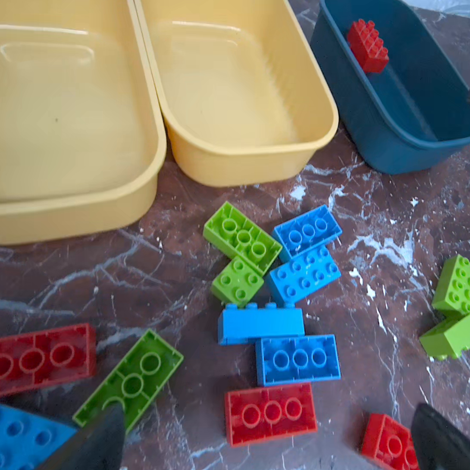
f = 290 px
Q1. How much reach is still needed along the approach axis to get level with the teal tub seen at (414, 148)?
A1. Estimated 10.3 inches.

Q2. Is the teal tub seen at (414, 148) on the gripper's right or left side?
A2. Right, as far as I can tell.

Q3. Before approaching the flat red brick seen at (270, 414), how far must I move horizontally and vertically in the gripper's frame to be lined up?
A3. To center the flat red brick seen at (270, 414) on the tool axis, the gripper moves 0.2 inches to the right and 4.1 inches down.

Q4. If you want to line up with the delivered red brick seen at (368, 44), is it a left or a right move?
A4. From what I can see, right.

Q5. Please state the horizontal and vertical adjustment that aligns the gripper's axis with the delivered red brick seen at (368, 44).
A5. Move 5.4 inches to the right and 5.9 inches up.

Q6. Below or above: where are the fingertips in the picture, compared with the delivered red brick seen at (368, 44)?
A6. In the picture, the fingertips are below the delivered red brick seen at (368, 44).

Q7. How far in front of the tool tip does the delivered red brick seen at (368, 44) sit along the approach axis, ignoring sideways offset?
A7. Roughly 15.4 inches.

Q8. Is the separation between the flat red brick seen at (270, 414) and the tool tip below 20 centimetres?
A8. Yes

